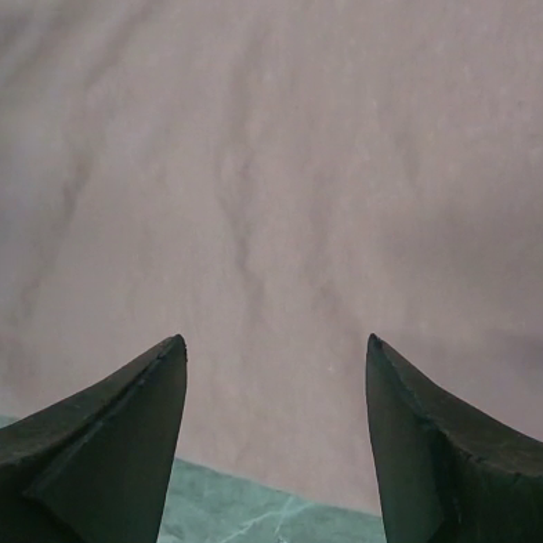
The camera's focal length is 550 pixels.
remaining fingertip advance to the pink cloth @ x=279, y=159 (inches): 4.1
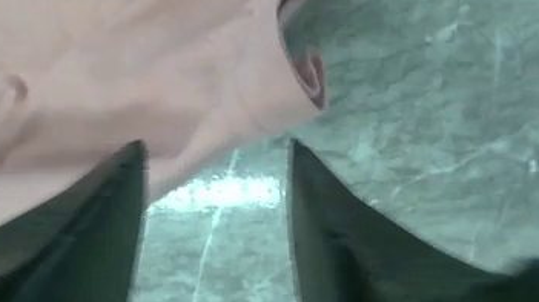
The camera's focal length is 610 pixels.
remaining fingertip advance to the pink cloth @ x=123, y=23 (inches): 6.8
